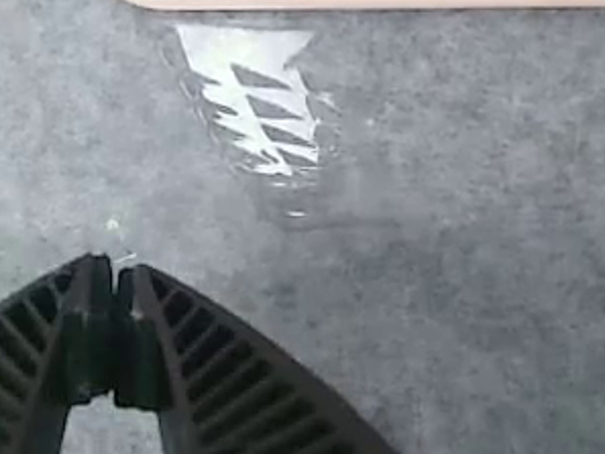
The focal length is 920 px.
Say the depth of the point at (375, 395). [m] No need to be exact. Use a full sentence.
From the viewpoint of this photo, the point at (375, 395) is 0.16 meters away.
Tell me the distance from the viewpoint to the point at (288, 49). [m] No need to be exact. Use a full sentence.
From the viewpoint of this photo, the point at (288, 49) is 0.18 meters away.
How far does the camera sit from the point at (92, 247), in m? No need to be exact. Use a full sentence.
From the look of it, the point at (92, 247) is 0.17 meters from the camera.
Judging from the image, how far is the point at (375, 395) from the point at (479, 320), in m? No need to be exact. Use a full sentence.
The direct distance between the point at (375, 395) and the point at (479, 320) works out to 0.02 meters.
Distance from the point at (447, 121) to the point at (92, 247), in m? No need to be exact. Use a full sentence.
From the point at (92, 247) to the point at (447, 121) it is 0.07 meters.
At what distance from the camera does the point at (328, 334) appear, in m? No need to be exact. Use a full sentence.
The estimated depth of the point at (328, 334) from the camera is 0.16 meters.
